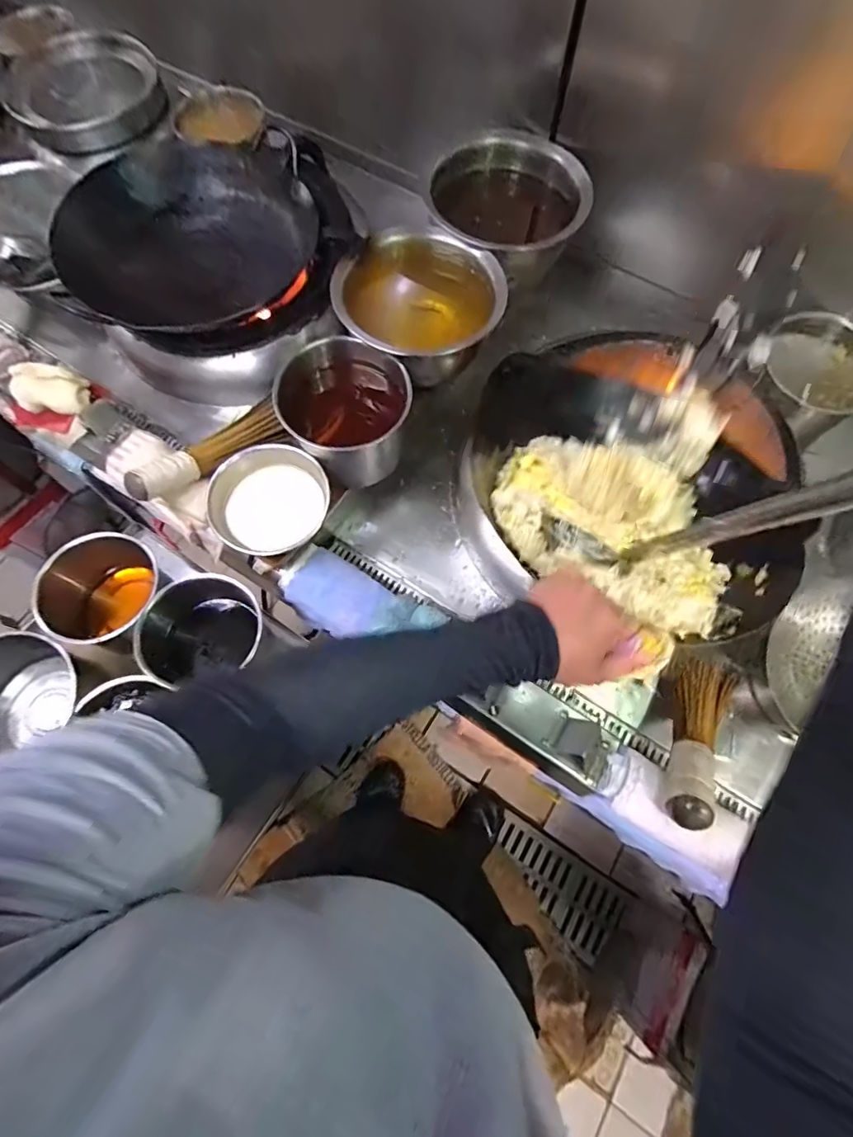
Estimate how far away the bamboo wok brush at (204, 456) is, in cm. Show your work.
Opposite edges: (128, 495), (278, 417)
Real size across the view ≈ 26.9 cm
Size in pixels = sqrt((278 - 128)^2 + (495 - 417)^2) = 169 px
Focal length ≈ 480 px
Distance from the camera = focal length * real size / size in pixels = 480 * 26.9 / 169 = 76.4 cm
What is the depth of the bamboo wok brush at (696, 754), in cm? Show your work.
Opposite edges: (706, 660), (679, 826)
Real size across the view ≈ 22.2 cm
Size in pixels = sqrt((706 - 679)^2 + (826 - 660)^2) = 168 px
Distance from the camera = focal length * real size / size in pixels = 480 * 22.2 / 168 = 63.4 cm
